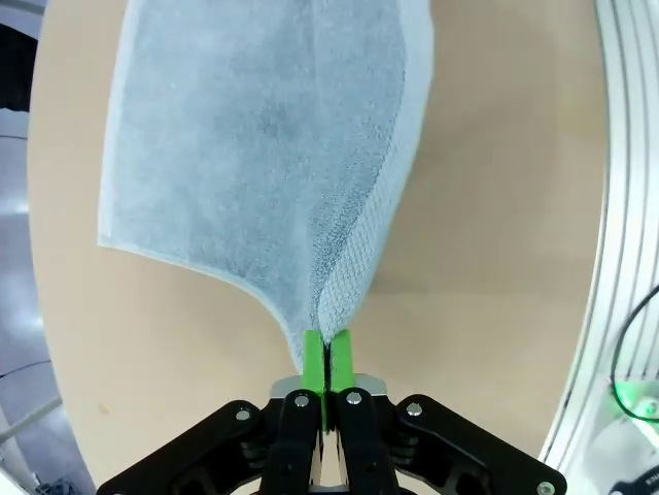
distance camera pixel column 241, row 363 about 31.8 cm
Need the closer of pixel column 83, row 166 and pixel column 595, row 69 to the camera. pixel column 595, row 69
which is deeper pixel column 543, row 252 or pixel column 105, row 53 pixel column 105, row 53
